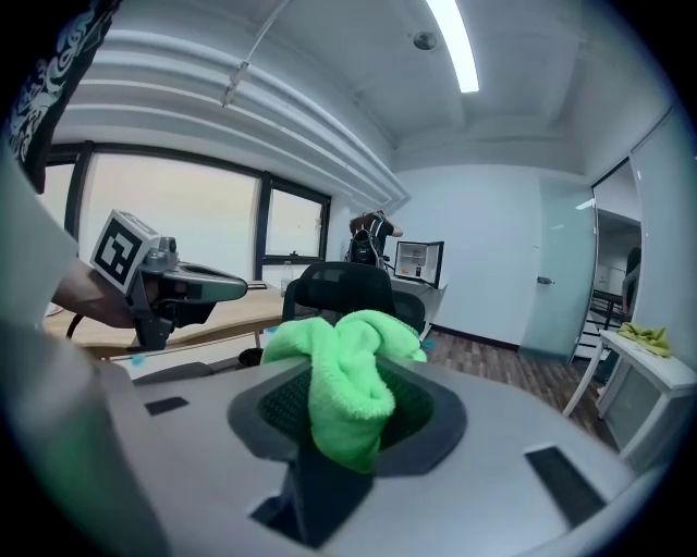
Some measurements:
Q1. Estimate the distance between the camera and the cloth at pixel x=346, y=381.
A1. Around 0.09 m

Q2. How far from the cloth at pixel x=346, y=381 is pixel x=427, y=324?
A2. Around 2.44 m

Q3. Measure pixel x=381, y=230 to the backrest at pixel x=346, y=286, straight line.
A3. Around 1.04 m

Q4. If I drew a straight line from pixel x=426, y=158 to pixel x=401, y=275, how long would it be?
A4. Around 1.97 m

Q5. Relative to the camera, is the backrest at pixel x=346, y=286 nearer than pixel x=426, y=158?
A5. Yes

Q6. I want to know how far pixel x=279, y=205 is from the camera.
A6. Around 1.65 m

